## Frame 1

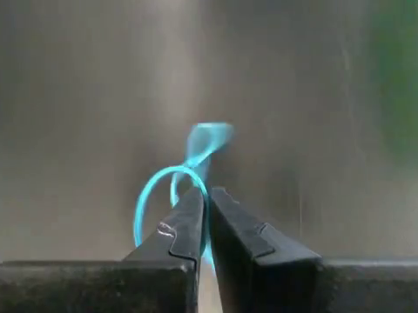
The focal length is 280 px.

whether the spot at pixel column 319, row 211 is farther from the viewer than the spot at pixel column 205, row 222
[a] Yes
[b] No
[a] Yes

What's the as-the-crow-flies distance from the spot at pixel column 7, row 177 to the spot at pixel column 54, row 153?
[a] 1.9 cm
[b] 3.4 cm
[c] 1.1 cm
[b] 3.4 cm

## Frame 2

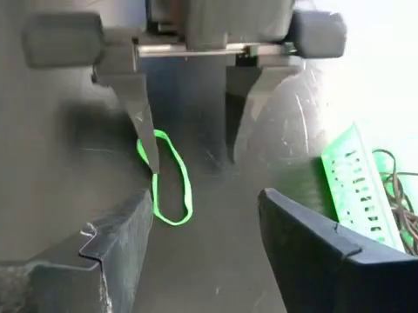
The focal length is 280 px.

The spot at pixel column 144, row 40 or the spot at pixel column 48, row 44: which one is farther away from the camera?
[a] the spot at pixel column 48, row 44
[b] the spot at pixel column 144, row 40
[b] the spot at pixel column 144, row 40

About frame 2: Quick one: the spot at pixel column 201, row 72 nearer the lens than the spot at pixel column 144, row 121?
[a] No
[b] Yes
[a] No

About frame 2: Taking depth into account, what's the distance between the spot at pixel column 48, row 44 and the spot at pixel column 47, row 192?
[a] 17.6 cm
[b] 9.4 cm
[b] 9.4 cm

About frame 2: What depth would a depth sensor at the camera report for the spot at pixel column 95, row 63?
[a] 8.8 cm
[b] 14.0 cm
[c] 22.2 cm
[b] 14.0 cm

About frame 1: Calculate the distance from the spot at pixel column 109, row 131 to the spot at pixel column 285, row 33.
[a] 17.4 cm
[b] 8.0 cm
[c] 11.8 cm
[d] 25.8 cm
[c] 11.8 cm

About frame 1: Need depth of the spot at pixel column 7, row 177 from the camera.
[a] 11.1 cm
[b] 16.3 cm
[b] 16.3 cm

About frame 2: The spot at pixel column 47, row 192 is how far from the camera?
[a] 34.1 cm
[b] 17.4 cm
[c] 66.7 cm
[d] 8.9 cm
[b] 17.4 cm

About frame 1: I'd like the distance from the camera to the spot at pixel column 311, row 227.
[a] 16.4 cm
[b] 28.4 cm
[a] 16.4 cm

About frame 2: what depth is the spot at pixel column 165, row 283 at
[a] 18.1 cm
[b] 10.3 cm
[a] 18.1 cm

